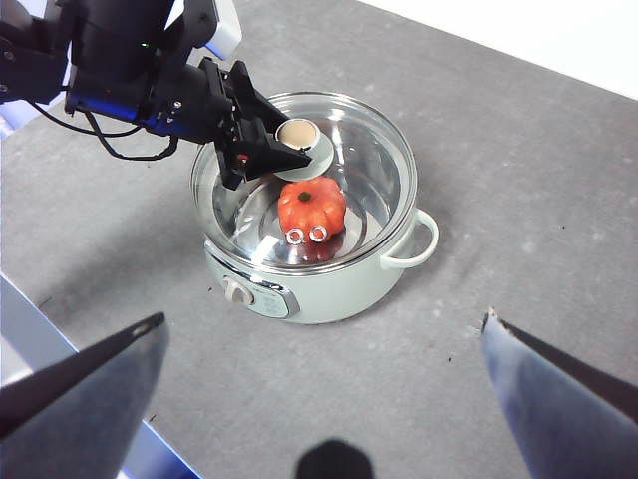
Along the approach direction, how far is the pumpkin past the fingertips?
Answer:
Around 35.8 cm.
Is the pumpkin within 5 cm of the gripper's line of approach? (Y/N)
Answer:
N.
